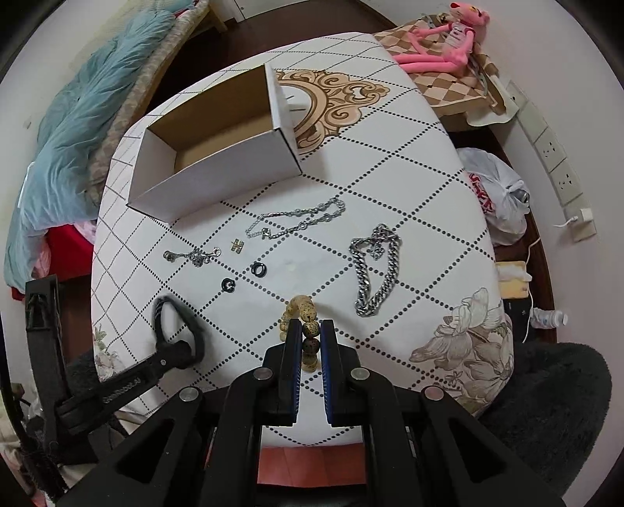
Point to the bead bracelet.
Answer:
(308, 332)

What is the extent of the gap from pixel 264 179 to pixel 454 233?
184 mm

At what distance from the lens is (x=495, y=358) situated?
0.151 m

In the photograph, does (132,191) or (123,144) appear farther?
(123,144)

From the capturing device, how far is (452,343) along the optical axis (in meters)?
0.165

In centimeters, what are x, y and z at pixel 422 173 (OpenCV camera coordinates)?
(10.6, -8.6, 19.7)

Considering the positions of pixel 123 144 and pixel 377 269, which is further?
pixel 123 144

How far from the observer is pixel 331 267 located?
0.662ft

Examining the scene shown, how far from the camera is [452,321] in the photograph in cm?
16.9

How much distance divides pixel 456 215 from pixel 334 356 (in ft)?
0.569

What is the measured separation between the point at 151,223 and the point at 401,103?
34.8 centimetres

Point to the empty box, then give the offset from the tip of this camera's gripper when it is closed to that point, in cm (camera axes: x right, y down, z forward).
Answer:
(218, 129), offset (-12.1, -21.5, 13.4)

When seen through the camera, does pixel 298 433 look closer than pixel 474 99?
Yes

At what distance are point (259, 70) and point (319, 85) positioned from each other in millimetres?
90

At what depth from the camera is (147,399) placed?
22.1 centimetres

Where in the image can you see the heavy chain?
(374, 269)

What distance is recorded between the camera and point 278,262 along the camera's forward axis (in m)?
0.214

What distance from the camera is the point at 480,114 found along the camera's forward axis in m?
0.421

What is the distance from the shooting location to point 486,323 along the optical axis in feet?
0.520

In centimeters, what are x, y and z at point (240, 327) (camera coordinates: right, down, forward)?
(-6.4, 5.8, 21.1)
